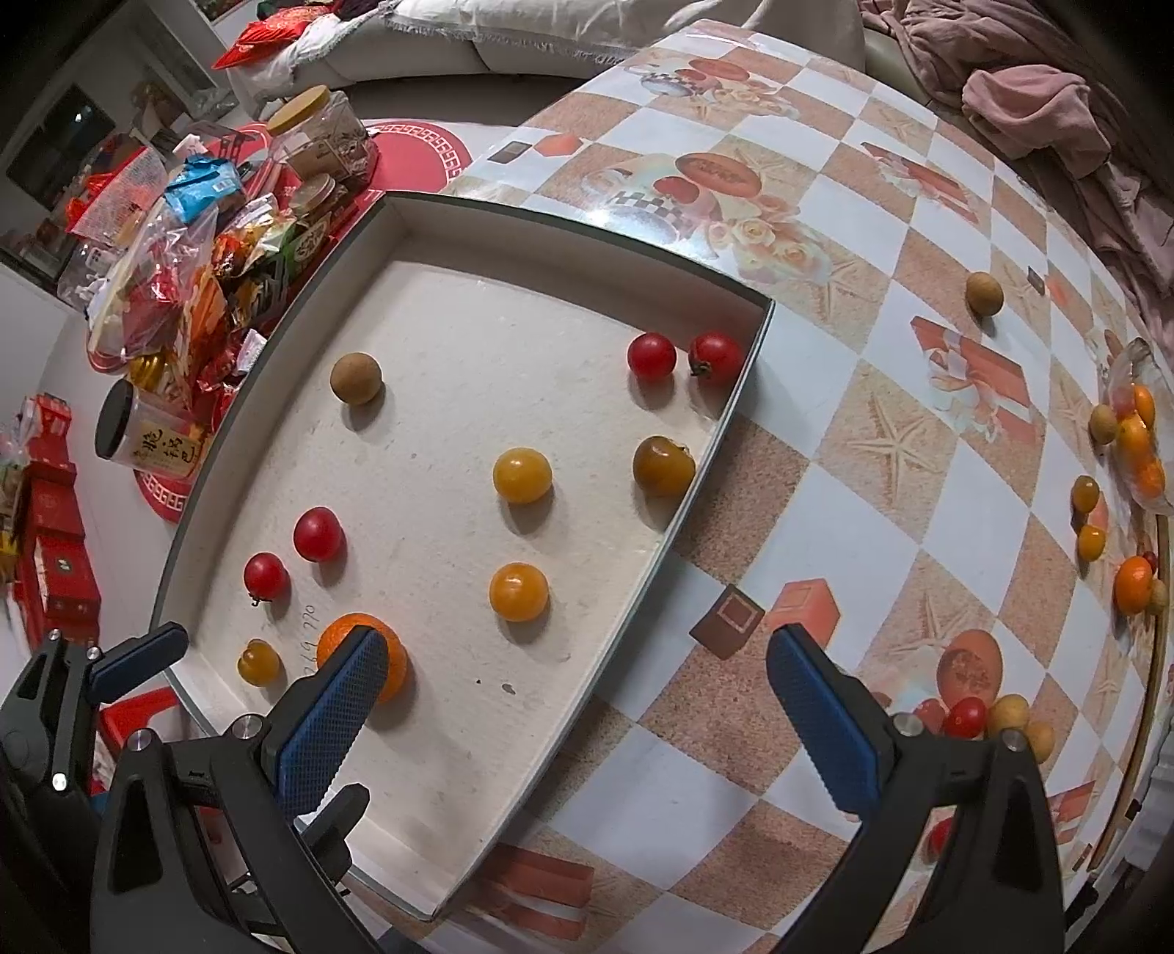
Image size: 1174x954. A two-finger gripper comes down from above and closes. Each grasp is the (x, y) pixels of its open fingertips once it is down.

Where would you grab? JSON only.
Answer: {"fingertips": [[262, 616], [281, 706]]}

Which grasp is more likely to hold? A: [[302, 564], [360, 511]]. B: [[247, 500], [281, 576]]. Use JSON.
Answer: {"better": "A", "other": "misses"}

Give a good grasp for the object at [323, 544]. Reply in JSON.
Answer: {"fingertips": [[321, 587], [339, 487]]}

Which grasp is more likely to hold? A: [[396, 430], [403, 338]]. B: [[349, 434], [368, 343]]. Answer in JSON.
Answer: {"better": "B", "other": "slips"}

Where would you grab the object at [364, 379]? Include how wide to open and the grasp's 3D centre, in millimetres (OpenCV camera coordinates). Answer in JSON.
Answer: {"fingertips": [[336, 424], [395, 348]], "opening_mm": 47, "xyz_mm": [-100, -55, 194]}

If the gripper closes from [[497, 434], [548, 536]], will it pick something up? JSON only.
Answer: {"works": true}

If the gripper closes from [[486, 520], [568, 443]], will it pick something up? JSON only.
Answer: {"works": true}

